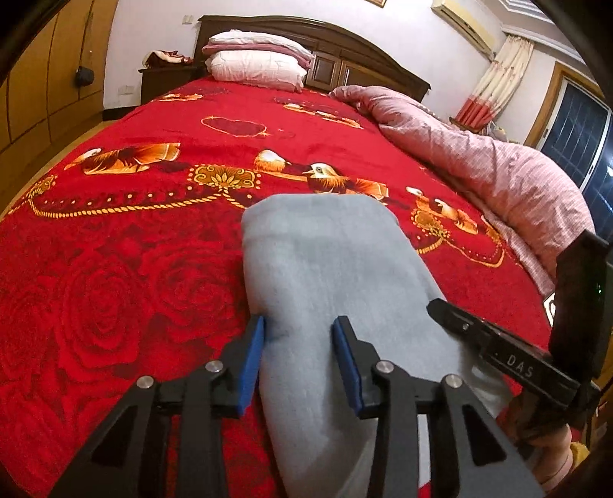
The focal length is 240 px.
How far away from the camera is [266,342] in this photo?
10.9cm

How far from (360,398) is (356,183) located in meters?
0.293

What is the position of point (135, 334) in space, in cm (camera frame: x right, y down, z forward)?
(-9.9, 4.5, 11.4)

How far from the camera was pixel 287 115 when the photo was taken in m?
0.548

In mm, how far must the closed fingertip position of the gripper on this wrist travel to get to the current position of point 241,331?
36

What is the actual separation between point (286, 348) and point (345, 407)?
0.040 metres

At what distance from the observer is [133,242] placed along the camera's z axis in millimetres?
158

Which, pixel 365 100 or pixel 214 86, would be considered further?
pixel 365 100

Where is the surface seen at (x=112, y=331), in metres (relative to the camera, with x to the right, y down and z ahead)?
(-0.116, 0.044, 0.108)

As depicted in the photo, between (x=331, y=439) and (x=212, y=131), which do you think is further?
(x=212, y=131)

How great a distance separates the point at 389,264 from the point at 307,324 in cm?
8.0

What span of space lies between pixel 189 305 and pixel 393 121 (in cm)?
94.4

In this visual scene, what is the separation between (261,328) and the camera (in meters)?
0.107

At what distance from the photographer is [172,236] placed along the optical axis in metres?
0.175

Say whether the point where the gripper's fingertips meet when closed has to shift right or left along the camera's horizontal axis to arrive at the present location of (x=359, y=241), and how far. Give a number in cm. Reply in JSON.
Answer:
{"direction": "right", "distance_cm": 4.3}

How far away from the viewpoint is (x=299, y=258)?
4.96 inches

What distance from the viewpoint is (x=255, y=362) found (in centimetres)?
8.8

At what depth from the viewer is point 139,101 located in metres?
1.367

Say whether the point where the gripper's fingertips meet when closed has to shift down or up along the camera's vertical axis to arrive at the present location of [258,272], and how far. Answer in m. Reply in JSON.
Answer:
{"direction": "up", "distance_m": 0.029}

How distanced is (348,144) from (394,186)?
184 mm

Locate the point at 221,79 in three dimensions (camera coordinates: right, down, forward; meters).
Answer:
(-0.401, -0.969, 0.922)

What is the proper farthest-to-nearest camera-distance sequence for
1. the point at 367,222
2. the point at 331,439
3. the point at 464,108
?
the point at 464,108, the point at 367,222, the point at 331,439

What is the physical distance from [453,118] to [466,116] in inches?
7.78

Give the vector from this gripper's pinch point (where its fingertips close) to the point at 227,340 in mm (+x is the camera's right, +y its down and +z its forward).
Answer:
(-41, 13, 1)

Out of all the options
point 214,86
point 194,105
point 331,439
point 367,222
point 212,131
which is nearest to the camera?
point 331,439

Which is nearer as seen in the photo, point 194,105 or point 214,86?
point 194,105

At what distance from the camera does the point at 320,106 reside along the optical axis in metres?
0.879
